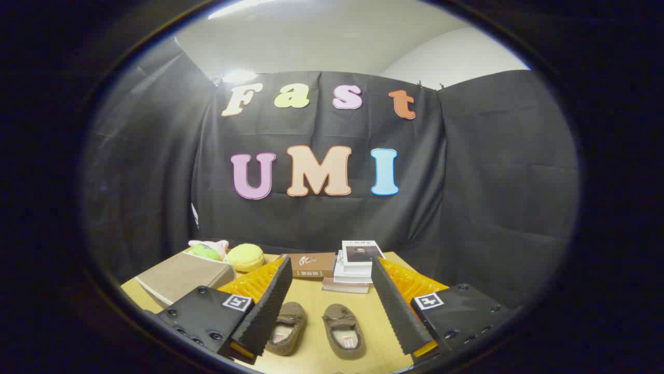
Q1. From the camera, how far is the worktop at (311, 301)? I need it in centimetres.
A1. I'd estimate 46.1 cm.

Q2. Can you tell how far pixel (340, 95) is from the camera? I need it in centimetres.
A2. 96.2 cm.

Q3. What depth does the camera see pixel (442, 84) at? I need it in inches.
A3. Approximately 31.9 in.

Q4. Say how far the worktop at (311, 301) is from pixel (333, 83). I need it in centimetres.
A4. Looks like 139.2 cm.

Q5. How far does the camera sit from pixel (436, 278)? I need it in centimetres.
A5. Approximately 91.3 cm.

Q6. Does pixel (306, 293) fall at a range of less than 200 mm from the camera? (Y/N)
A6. N

